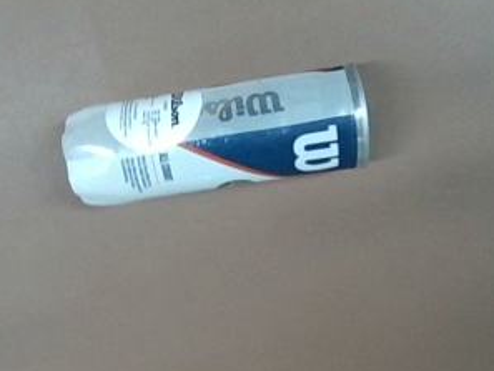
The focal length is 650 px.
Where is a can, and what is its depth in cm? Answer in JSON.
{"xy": [300, 123], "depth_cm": 43.7}
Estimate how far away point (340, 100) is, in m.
0.435
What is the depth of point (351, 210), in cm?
52.2
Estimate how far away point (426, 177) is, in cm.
51.2
